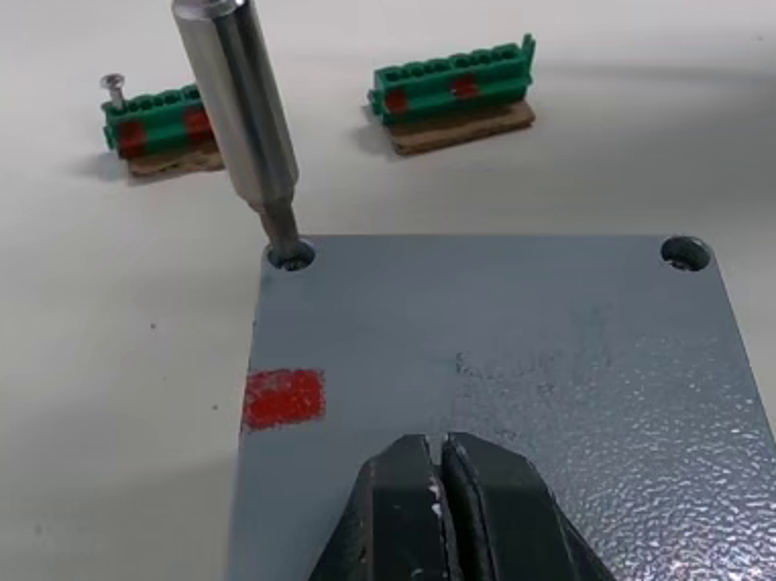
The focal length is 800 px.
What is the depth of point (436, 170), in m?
0.205
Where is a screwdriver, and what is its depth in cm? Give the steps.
Location: (216, 13)
Edge pixels: (201, 93), (269, 66)
Span in pixels = √((269 - 201)² + (93 - 66)²) = 73 px
Actual span ≈ 1.0 cm
Depth = focal length × actual span / span in pixels = 800 × 1.0 / 73 = 11.0 cm
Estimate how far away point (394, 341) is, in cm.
11.5
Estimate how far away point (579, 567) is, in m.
0.076
